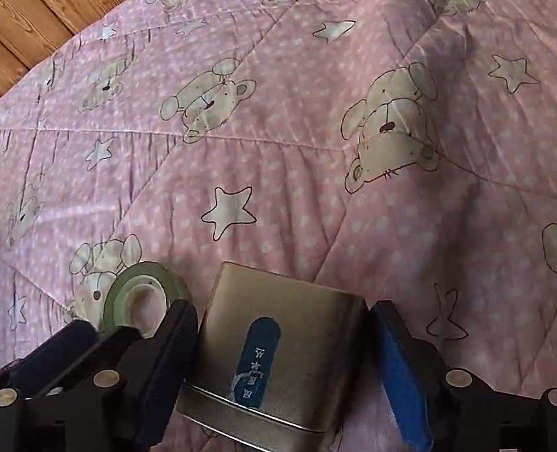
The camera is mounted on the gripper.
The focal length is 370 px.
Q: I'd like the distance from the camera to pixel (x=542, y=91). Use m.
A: 0.142 meters
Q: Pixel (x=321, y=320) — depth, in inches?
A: 4.0 inches
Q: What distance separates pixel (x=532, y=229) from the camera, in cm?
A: 12.3 centimeters
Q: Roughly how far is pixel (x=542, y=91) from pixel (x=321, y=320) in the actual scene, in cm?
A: 16.1 centimeters
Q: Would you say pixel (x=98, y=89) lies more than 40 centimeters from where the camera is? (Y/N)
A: N
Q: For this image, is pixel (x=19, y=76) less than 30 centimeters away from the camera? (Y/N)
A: N
